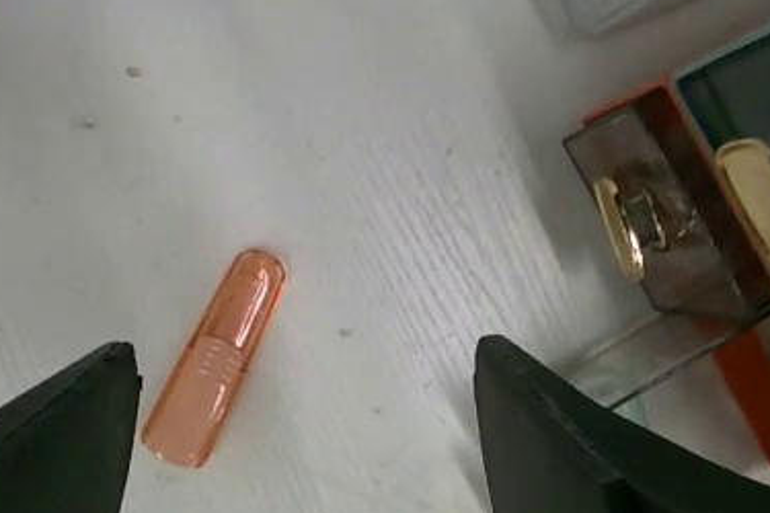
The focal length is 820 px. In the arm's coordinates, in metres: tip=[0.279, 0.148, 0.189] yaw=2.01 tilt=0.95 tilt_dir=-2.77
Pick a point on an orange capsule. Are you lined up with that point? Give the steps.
Orange capsule: at (181, 429)
Spot straight below the gripper: (284, 333)
Error right in the image ≈ -0.039 m
Error up in the image ≈ -0.035 m
Image right, in the arm's axes = (cos(yaw), sin(yaw)) = (cos(2.01), sin(2.01)) = (-0.425, 0.905)
Image up, in the arm's axes = (-sin(yaw), cos(yaw)) = (-0.905, -0.425)
Move = error right · image right + error up · image up = -0.039 · (-0.425, 0.905) + (-0.035) · (-0.905, -0.425) = (0.048, -0.020) m
Goal = tip + move = (0.279, 0.148) + (0.048, -0.020) = (0.327, 0.128) m
Length of the move = √(0.048² + (-0.020)²) = 0.052 m
Lined up (within 0.02 m)? 0.052 ≥ 0.02, so no
